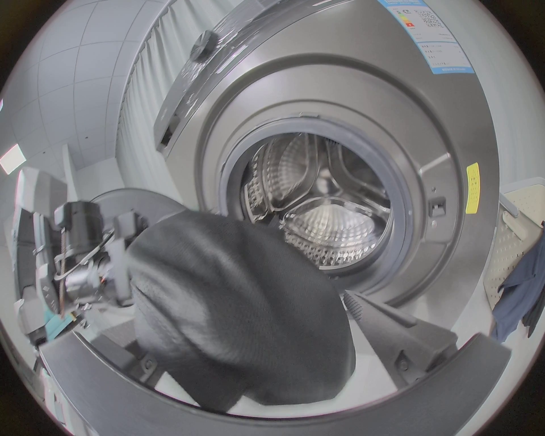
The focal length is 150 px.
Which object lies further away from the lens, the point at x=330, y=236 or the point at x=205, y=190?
point at x=330, y=236
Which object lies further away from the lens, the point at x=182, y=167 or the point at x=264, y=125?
point at x=182, y=167
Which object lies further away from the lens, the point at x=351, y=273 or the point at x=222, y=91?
point at x=351, y=273
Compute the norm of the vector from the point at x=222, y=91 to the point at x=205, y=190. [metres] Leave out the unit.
0.198
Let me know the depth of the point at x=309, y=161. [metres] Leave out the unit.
0.437
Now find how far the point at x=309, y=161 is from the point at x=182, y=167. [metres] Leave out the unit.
0.355
